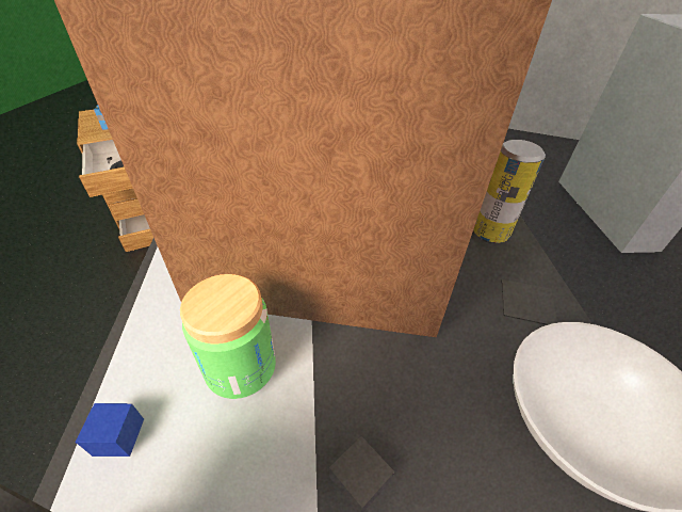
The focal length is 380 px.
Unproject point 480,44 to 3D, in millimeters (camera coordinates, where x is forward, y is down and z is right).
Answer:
(218, -123, 81)

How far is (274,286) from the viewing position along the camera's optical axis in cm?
39.4

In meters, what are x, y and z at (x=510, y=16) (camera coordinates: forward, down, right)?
(0.207, -0.132, 0.094)

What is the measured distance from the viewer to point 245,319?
0.295m

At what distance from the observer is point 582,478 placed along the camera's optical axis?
26.9cm

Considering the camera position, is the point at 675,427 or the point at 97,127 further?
the point at 97,127

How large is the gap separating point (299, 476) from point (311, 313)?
0.159 meters

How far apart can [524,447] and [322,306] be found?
22.8cm

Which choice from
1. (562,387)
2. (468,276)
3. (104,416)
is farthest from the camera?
(468,276)

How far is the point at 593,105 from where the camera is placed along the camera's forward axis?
2307mm

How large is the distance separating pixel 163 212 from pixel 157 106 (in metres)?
0.104

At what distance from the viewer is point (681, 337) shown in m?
1.339

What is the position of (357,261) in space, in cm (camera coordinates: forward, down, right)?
(35.2, 0.5, 1.5)

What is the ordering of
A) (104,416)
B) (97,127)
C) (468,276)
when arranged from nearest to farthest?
(104,416) < (468,276) < (97,127)

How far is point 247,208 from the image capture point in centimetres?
32.8

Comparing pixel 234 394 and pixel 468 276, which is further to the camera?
pixel 468 276

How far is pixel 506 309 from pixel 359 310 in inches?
7.07

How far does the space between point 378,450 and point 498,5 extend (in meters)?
0.333

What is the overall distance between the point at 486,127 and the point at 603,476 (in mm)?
300

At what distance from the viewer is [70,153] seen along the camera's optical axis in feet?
7.152

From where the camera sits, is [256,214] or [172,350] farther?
[172,350]

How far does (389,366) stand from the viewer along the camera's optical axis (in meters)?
0.387

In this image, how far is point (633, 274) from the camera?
1.564m
